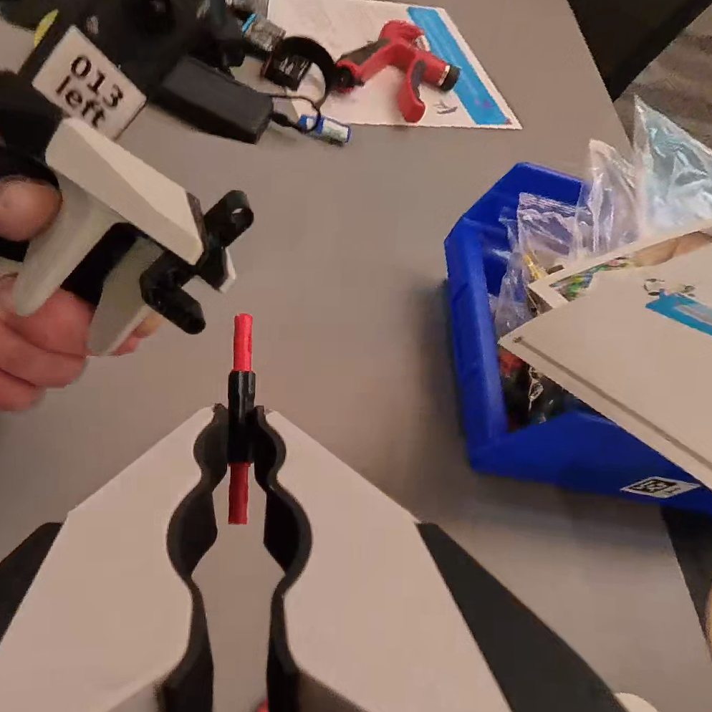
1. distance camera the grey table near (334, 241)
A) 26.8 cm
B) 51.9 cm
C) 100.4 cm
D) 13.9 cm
B) 51.9 cm
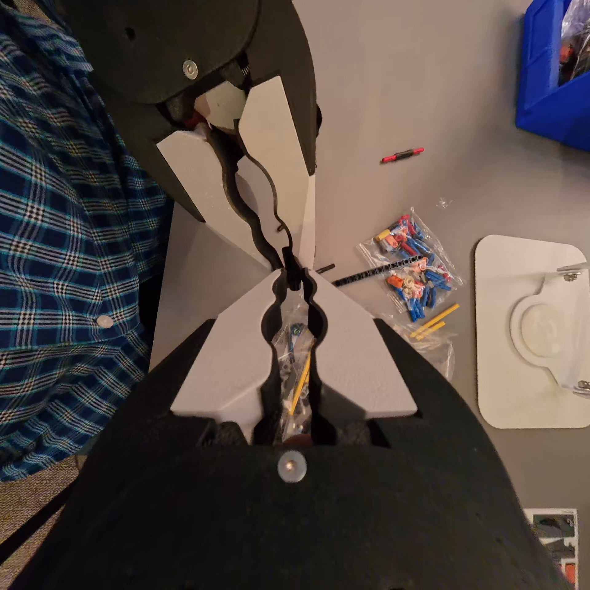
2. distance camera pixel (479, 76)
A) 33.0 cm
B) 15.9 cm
A) 33.0 cm
